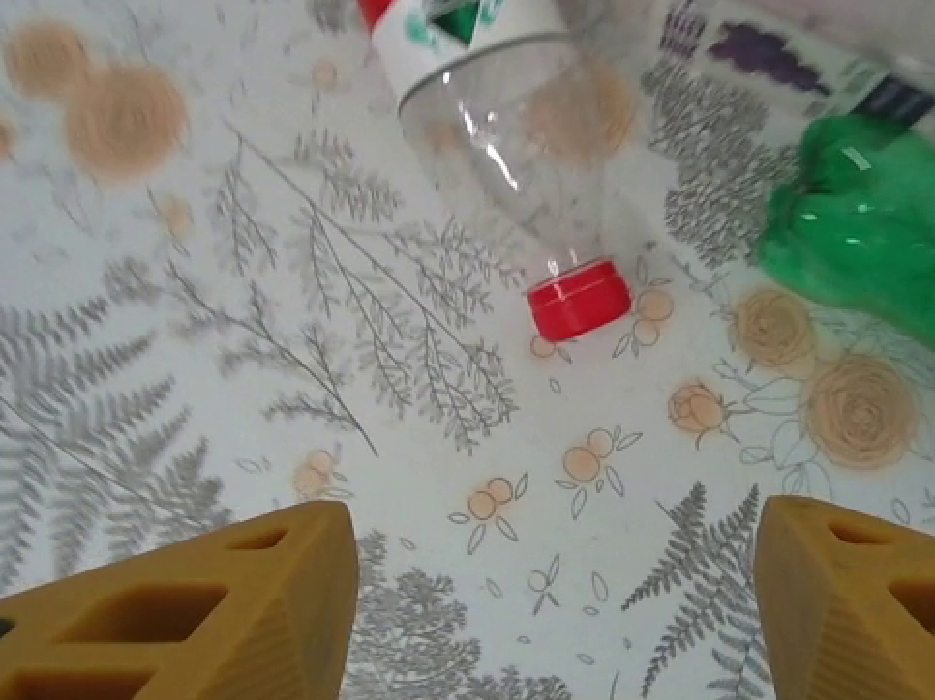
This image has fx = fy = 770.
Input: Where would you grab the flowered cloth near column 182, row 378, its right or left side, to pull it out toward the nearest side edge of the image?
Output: left
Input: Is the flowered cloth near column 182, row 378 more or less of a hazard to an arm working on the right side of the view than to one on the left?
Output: less
